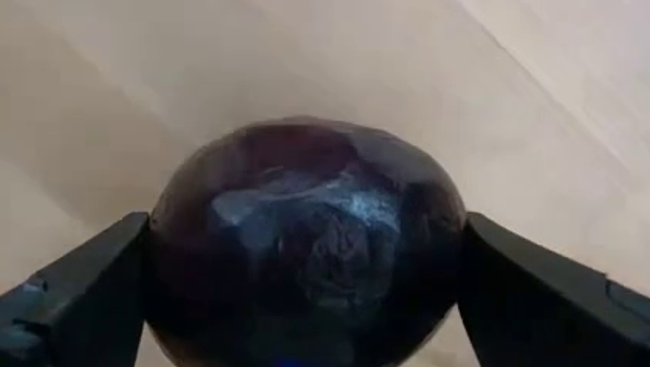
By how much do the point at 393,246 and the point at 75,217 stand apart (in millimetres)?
138

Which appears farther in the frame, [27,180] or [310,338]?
[27,180]

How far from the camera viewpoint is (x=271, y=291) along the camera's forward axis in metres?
0.09

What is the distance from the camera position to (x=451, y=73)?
0.18 m

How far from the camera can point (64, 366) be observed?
5.9 cm

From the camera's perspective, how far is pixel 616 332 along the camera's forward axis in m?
0.07

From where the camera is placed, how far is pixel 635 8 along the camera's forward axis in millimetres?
178

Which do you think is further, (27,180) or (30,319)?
(27,180)

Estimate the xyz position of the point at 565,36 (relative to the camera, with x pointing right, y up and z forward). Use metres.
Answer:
(0.080, 0.050, 0.178)

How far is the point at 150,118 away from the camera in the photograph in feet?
0.56

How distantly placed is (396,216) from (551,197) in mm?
123

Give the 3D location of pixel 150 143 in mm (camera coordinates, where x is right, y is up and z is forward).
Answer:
(-63, 14, 175)

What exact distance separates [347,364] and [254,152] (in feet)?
0.13

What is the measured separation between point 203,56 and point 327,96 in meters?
0.04

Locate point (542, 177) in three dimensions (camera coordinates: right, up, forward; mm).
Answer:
(76, 3, 191)

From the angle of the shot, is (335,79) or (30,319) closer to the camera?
(30,319)

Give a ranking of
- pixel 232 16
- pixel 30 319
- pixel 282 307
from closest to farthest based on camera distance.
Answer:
pixel 30 319
pixel 282 307
pixel 232 16

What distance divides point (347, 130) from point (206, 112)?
0.09 meters

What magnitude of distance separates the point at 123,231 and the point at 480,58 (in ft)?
0.45

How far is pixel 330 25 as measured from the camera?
0.17 m

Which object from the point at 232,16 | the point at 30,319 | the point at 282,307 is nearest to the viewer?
the point at 30,319

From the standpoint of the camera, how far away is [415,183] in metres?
0.10

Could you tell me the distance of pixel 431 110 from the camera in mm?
181
